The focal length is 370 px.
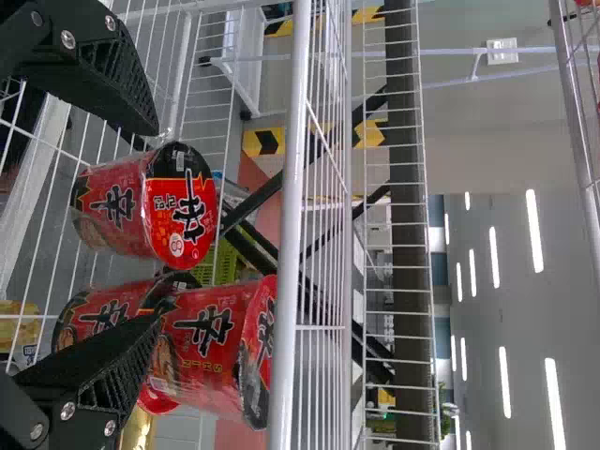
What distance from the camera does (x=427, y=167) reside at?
1781mm
